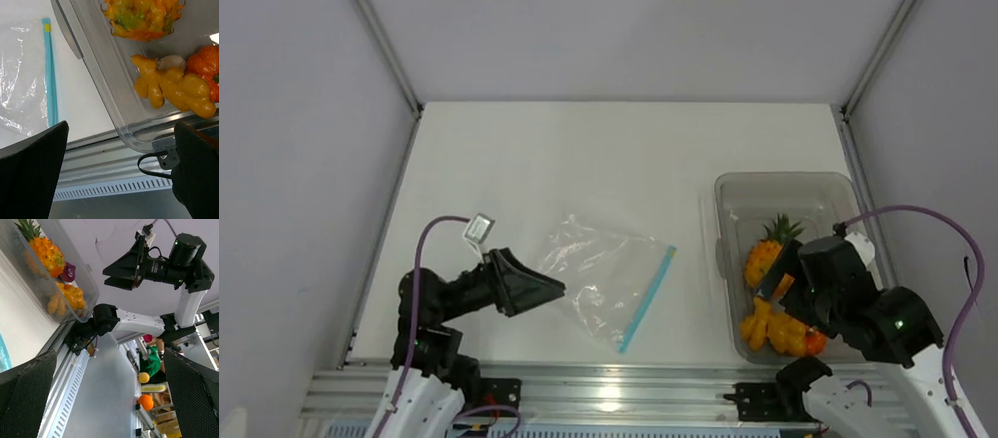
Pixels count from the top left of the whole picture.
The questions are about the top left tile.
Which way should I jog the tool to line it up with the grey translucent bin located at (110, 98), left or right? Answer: left
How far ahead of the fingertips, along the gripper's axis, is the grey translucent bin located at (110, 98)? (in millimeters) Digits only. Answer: 98
